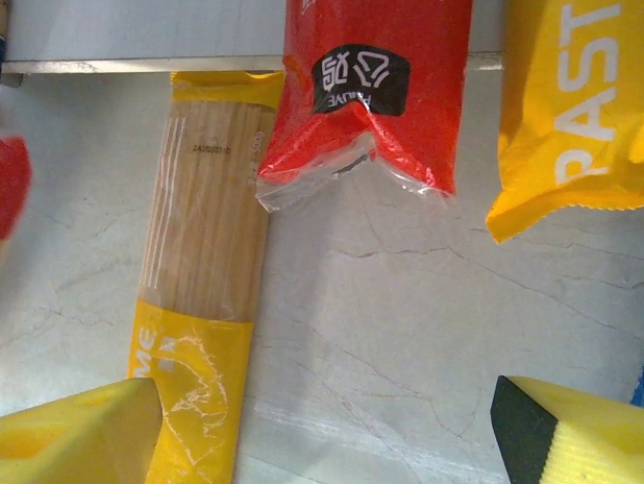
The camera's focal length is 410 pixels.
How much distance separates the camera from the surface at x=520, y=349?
0.218 meters
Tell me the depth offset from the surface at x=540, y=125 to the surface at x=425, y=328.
0.103 meters
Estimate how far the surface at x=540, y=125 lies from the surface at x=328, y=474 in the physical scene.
0.224 meters
